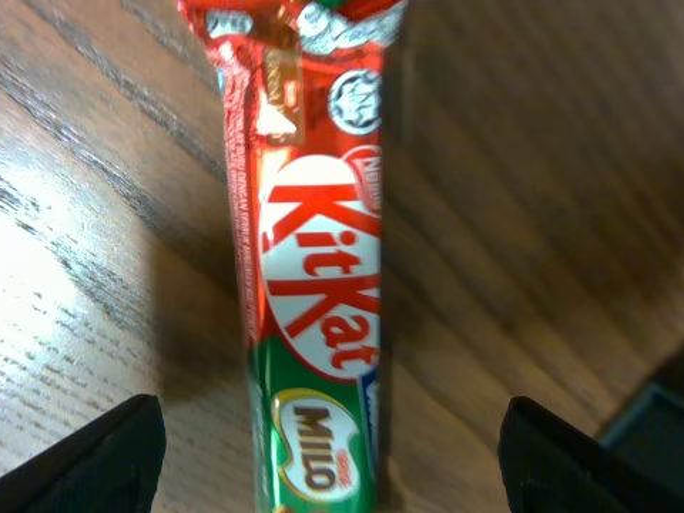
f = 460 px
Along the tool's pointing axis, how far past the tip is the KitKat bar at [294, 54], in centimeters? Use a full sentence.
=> To be level with the KitKat bar at [294, 54], the gripper must still advance 0.7 centimeters.
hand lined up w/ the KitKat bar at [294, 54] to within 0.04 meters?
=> No.
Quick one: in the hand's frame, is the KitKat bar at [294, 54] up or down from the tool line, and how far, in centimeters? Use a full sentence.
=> The gripper's vertical error to the KitKat bar at [294, 54], expressed in its own frame, is 6.9 centimeters up.
